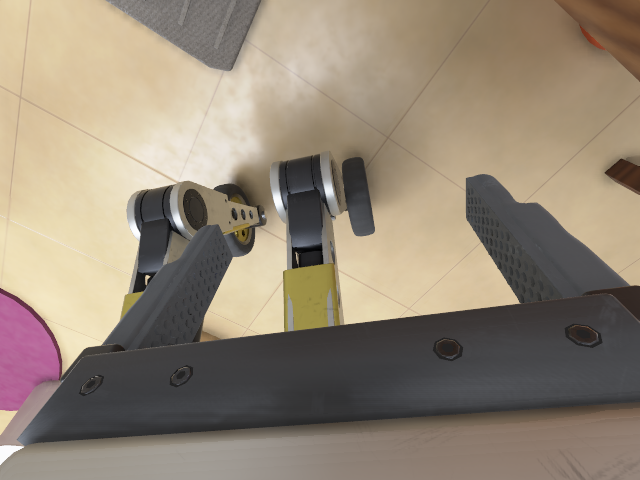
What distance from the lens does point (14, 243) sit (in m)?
1.175

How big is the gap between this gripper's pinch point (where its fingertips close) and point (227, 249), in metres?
0.056

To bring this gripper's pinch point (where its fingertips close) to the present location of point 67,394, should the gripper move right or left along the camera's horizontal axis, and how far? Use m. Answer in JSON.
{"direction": "left", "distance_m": 0.060}

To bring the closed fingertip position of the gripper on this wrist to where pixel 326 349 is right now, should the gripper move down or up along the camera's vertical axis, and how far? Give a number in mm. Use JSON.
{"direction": "down", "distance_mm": 29}

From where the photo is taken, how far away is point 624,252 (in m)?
1.045

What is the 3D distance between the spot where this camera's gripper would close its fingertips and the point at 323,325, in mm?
261

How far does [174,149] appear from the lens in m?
0.956

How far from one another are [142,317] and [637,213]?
51.94 inches

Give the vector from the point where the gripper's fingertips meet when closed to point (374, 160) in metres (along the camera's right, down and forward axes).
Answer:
(0.146, -0.216, 0.785)

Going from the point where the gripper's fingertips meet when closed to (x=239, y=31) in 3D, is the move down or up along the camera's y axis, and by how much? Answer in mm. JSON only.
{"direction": "up", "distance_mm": 479}

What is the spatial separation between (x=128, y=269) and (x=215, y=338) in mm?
428

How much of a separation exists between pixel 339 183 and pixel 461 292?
31.92 inches

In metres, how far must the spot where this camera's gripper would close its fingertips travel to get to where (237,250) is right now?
0.776

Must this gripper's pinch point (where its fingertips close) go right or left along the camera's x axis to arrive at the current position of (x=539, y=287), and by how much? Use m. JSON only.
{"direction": "right", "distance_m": 0.048}

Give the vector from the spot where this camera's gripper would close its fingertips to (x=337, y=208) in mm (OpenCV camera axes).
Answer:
(17, -37, 333)

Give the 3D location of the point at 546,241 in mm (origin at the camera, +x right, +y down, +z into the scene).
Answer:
(63, 0, 92)

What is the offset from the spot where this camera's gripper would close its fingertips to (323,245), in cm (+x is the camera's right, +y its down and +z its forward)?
(-0.4, 1.6, 28.5)

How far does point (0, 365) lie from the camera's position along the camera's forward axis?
1.537 meters

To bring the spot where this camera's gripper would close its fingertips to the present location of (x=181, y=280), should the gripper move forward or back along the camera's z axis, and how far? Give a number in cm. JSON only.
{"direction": "back", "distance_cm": 3.1}

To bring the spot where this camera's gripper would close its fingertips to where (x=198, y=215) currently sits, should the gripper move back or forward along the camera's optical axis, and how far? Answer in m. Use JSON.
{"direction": "forward", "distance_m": 0.401}
